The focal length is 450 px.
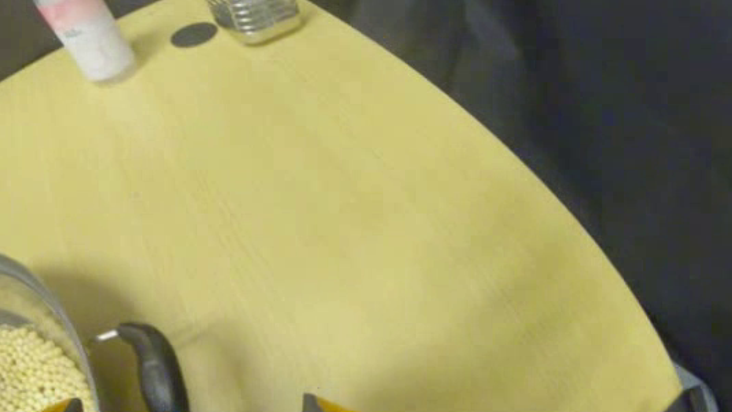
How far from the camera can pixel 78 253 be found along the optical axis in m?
0.272

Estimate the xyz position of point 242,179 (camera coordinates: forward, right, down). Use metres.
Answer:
(0.315, -0.090, -0.022)

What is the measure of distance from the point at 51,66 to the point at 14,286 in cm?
39.9

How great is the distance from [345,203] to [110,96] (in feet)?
0.925

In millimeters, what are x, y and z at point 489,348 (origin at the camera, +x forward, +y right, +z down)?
(249, 81, 91)

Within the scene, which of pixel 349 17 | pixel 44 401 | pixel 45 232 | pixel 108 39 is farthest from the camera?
pixel 349 17

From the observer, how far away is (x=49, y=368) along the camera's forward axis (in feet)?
0.703

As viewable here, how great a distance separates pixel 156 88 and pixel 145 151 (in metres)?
0.097

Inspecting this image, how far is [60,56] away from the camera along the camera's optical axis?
442 mm

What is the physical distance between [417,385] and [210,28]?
45.1 centimetres

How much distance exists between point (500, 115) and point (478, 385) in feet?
2.237

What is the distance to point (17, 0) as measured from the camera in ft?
1.200

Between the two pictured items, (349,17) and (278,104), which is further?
(349,17)

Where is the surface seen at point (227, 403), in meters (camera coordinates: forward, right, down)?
(0.221, -0.071, 0.129)

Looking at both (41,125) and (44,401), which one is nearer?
(44,401)

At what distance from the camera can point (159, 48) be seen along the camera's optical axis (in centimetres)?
42.9

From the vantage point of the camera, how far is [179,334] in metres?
0.243

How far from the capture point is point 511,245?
28.9 cm

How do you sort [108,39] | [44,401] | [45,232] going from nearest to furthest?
[44,401]
[45,232]
[108,39]

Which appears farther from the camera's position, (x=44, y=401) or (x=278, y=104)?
(x=278, y=104)

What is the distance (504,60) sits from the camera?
28.86 inches

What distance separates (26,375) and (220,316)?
14.8 centimetres

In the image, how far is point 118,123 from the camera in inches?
14.01
